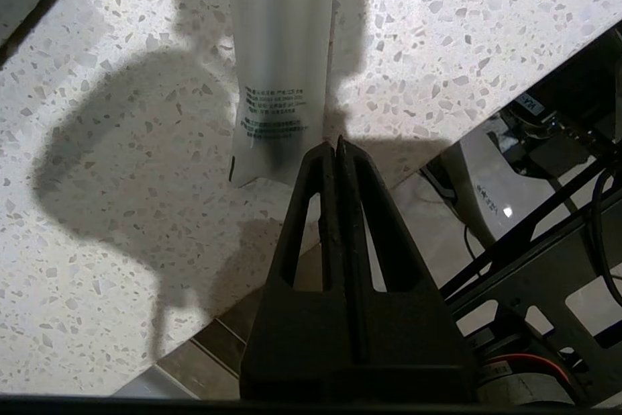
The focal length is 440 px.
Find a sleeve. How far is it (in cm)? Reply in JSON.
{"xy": [280, 53], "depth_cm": 14.3}
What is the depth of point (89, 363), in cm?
21.1
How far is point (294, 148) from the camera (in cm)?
15.5
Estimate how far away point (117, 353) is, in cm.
20.9
